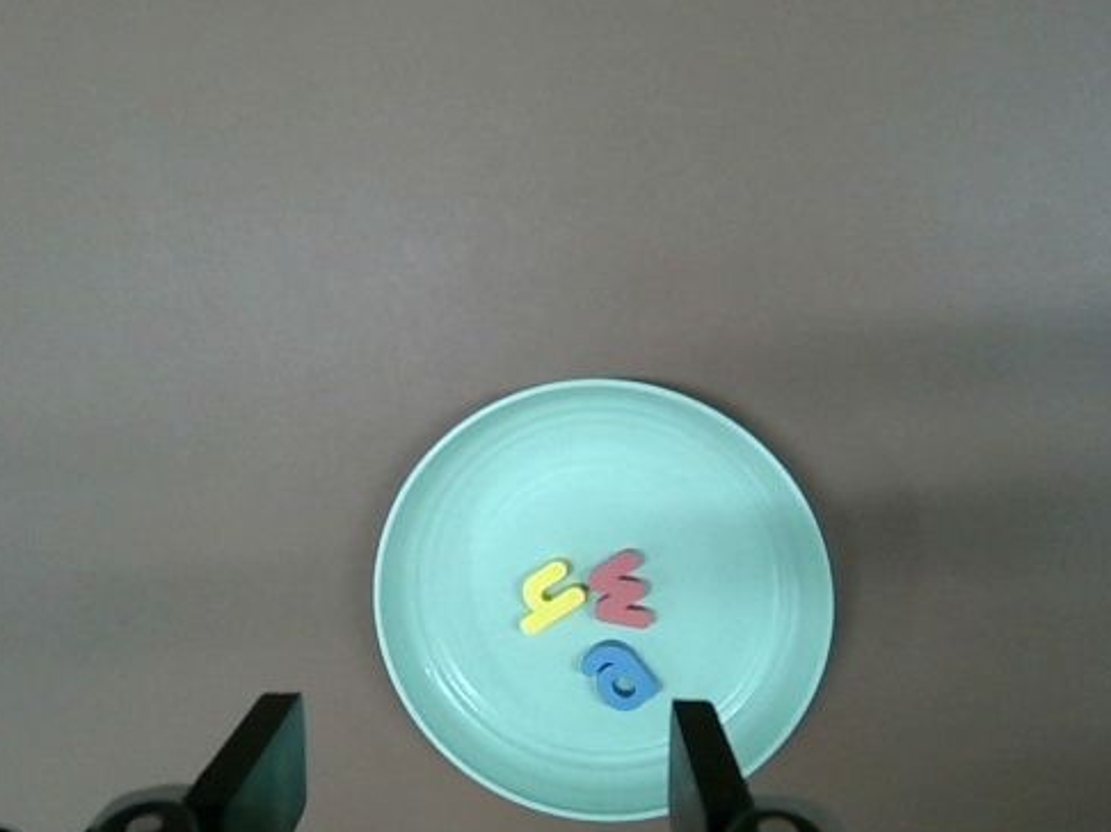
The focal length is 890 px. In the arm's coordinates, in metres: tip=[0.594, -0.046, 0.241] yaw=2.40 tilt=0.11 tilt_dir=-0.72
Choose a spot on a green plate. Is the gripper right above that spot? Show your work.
Green plate: pixel (490, 467)
Where the gripper would land: (579, 516)
Gap right in the picture ≈ -0.039 m
Gap up in the picture ≈ 0.022 m
Picture right, in the arm's axes = (cos(yaw), sin(yaw)) = (cos(2.40), sin(2.40)) = (-0.737, 0.675)
Picture up, in the arm's axes = (-sin(yaw), cos(yaw)) = (-0.675, -0.737)
Move = gap right · picture right + gap up · picture up = -0.039 · (-0.737, 0.675) + 0.022 · (-0.675, -0.737) = (0.014, -0.043) m
Target = tip + move = (0.594, -0.046) + (0.014, -0.043) = (0.608, -0.089) m
Distance to move = √(0.014² + (-0.043)²) = 0.045 m
Lined up (within 0.02 m)? 0.045 ≥ 0.02, so no
